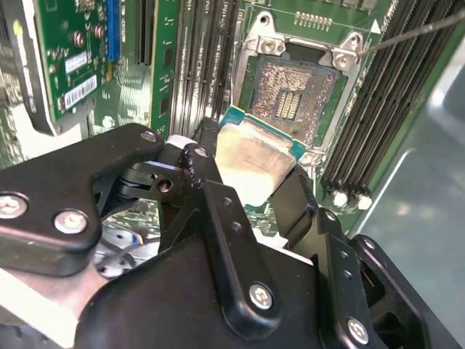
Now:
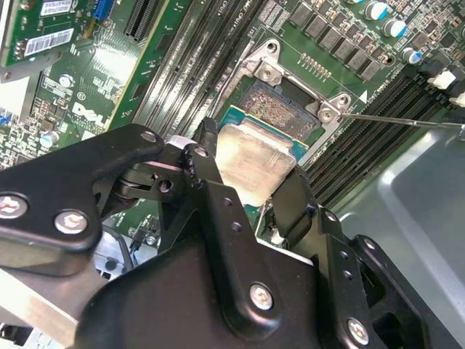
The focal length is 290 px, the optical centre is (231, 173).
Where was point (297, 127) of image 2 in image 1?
[318, 85]
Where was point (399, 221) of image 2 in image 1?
[463, 138]
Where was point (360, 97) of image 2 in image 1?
[371, 30]
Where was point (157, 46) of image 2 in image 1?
[163, 62]
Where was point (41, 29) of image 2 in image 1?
[71, 83]
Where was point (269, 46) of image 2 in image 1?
[262, 20]
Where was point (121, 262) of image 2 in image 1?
hidden
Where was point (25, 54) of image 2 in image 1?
[66, 107]
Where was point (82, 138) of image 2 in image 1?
hidden
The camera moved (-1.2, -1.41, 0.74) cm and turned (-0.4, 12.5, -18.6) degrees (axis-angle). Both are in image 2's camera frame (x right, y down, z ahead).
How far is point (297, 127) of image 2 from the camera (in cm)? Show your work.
In image 1: (318, 85)
Lens distortion: small
Corrected for the turn = (318, 85) rotated by (0.4, -12.5, 18.6) degrees = (276, 108)
Shift in x = 276 - 297 = -21 px
Pixels from centre = 276 - 231 = 45 px
Depth = (focal length * move right - pixels from centre * move ahead) / shift = (290 * (-1.2) - 45 * 0.74) / (-21) = (-348 - 33.3) / (-21) = -381.3 / (-21) = 18.2 cm
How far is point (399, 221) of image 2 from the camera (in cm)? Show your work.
In image 1: (463, 138)
Lens distortion: small
Corrected for the turn = (463, 138) rotated by (0.4, -12.5, 18.6) degrees = (374, 197)
Shift in x = 374 - 399 = -25 px
Pixels from centre = 374 - 231 = 143 px
Depth = (focal length * move right - pixels from centre * move ahead) / shift = (290 * (-1.2) - 143 * 0.74) / (-25) = (-348 - 105.82) / (-25) = -453.82 / (-25) = 18.2 cm
